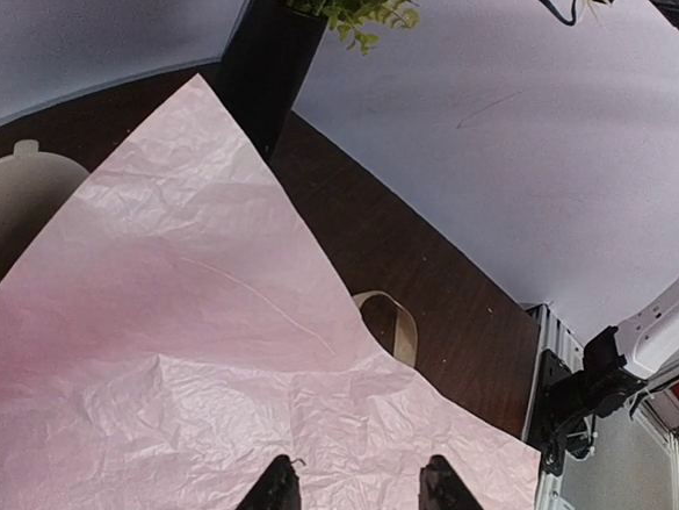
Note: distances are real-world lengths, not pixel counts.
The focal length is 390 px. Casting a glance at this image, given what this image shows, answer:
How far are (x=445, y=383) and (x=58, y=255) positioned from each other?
38.2 centimetres

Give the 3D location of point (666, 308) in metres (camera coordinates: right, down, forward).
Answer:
(0.351, 0.054, 0.314)

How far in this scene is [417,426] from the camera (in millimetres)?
349

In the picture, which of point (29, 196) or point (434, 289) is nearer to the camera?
point (29, 196)

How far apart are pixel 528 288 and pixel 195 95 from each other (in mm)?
613

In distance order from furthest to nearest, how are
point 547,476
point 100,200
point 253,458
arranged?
point 547,476
point 253,458
point 100,200

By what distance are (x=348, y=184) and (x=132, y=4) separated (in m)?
0.397

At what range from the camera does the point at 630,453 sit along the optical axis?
1.597 feet

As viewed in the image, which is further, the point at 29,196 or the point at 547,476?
the point at 547,476

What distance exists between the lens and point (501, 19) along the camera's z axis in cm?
44.0

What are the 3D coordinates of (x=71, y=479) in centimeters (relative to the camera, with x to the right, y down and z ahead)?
(-18.4, 14.8, 19.1)

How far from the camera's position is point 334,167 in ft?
1.826

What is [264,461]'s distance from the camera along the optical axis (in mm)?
266

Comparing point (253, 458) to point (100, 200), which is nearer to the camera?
point (100, 200)

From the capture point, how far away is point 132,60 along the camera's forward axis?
465 mm

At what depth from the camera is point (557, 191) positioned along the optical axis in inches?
20.33

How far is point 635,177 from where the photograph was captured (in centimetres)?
44.5

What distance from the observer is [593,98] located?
42.9cm

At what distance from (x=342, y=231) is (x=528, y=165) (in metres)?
0.297

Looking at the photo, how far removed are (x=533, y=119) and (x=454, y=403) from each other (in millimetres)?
399

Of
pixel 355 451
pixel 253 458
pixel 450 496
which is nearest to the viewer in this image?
pixel 450 496

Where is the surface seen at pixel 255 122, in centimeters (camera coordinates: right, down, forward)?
(-8.1, -12.7, 35.6)

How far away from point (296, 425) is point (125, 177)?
232 millimetres
